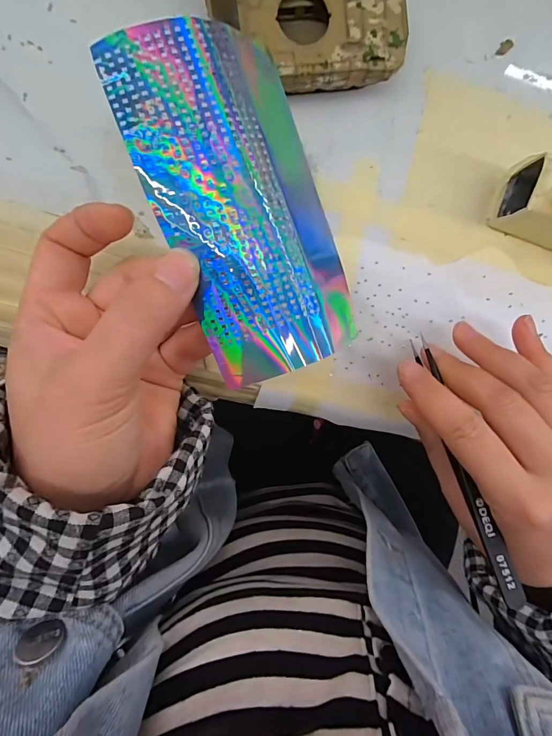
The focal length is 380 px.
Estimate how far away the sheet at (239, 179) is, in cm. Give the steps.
Edges: (166, 18), (298, 370)
Physical size ~ 14.5 cm
Size in the image = sqrt((298 - 166)**2 + (370 - 18)**2) = 376 px
Depth = focal length * physical size / size in the image = 380 * 14.5 / 376 = 14.7 cm
